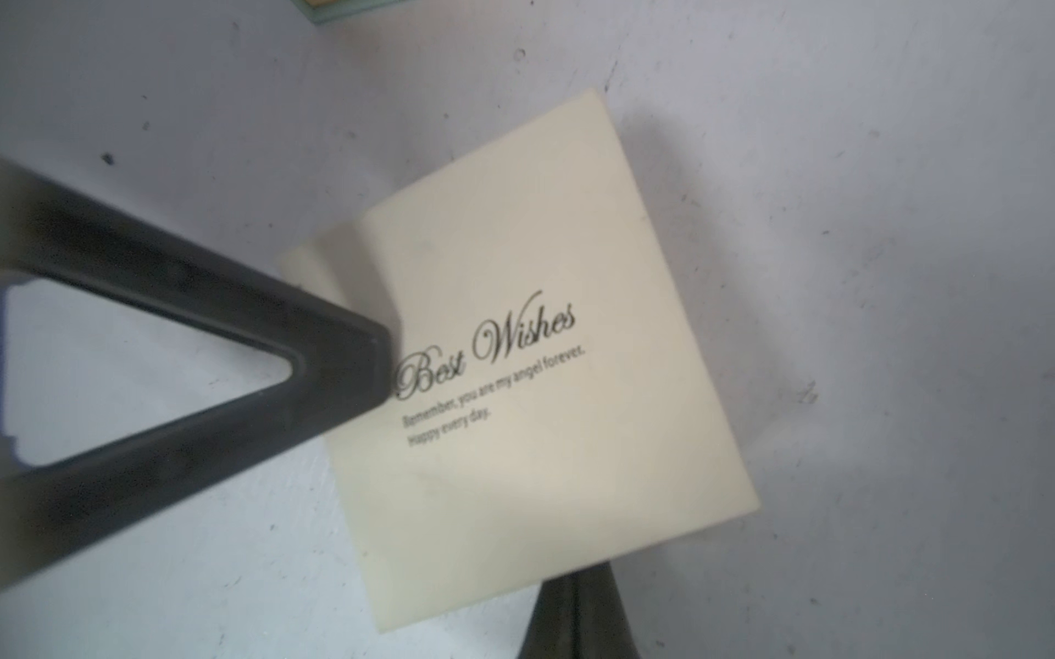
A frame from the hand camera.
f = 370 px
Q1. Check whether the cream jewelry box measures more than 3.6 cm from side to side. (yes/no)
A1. Yes

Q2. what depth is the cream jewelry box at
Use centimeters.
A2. Approx. 7.5 cm

